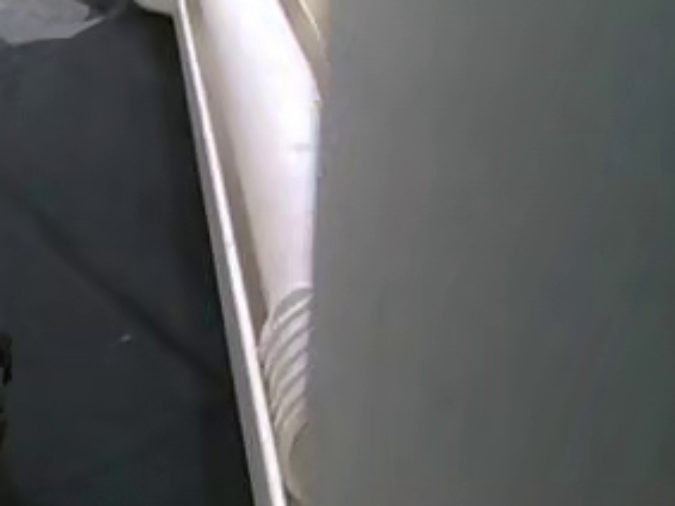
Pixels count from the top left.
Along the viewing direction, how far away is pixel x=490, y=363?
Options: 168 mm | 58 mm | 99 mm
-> 58 mm
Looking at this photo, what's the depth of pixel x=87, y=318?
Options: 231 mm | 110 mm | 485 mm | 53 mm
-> 231 mm
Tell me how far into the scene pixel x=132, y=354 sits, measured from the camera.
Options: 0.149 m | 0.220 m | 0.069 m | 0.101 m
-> 0.220 m
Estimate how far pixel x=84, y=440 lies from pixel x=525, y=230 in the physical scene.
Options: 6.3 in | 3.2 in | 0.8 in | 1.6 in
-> 6.3 in
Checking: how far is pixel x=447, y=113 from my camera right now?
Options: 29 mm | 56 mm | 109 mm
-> 56 mm
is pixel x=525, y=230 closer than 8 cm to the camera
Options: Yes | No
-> Yes
